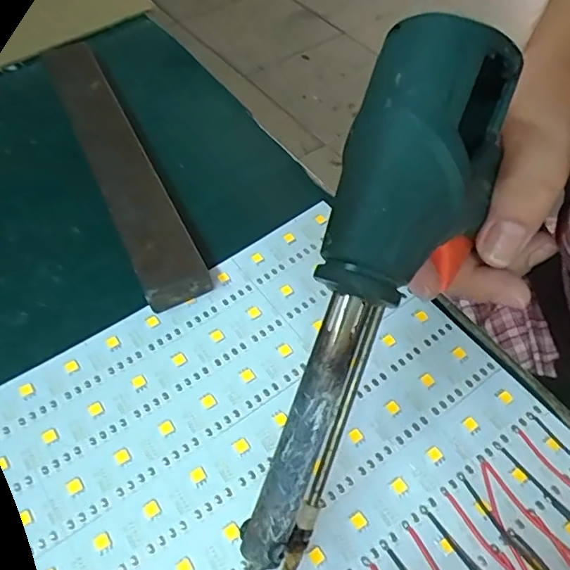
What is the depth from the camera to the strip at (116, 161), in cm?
28.4
